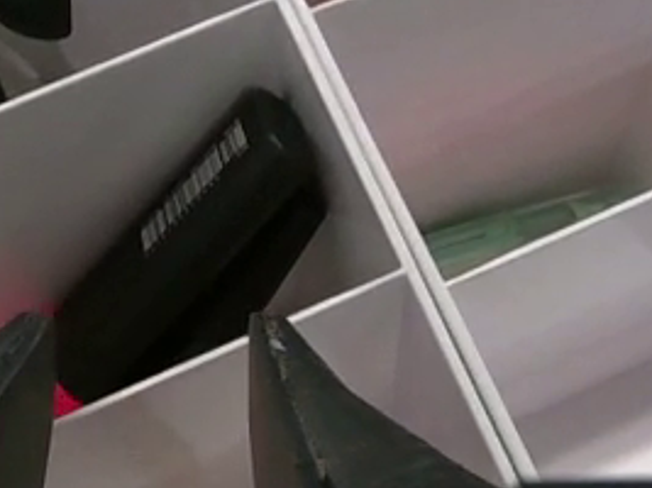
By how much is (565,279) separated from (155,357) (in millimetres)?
83

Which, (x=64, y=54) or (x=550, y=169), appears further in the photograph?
(x=550, y=169)

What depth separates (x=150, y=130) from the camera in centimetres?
18.4

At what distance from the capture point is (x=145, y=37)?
216 mm

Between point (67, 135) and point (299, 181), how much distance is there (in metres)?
0.044

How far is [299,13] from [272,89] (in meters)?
0.020

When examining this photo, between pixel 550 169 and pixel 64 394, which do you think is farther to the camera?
pixel 550 169

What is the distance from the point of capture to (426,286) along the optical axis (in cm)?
17.0

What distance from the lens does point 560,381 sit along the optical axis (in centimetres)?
24.3

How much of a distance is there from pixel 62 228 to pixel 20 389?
81 mm

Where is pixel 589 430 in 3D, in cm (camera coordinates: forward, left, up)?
(25.0, -6.4, -4.6)

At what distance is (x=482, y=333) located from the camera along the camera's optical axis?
0.194 m

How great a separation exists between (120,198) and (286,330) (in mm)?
76

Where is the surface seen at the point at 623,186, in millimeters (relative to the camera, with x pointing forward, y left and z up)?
(269, -78, 15)

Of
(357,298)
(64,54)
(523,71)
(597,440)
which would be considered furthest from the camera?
(597,440)

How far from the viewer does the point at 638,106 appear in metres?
0.256

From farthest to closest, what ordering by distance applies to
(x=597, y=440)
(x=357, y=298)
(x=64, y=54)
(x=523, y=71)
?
(x=597, y=440)
(x=523, y=71)
(x=64, y=54)
(x=357, y=298)

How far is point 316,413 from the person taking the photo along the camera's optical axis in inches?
4.00

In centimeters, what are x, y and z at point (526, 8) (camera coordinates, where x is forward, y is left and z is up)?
(20.3, -4.0, 4.8)

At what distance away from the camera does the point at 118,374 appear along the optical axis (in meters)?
0.201

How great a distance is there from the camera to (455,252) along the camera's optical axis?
25.2 cm

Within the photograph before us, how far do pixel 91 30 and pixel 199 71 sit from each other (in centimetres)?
4.0
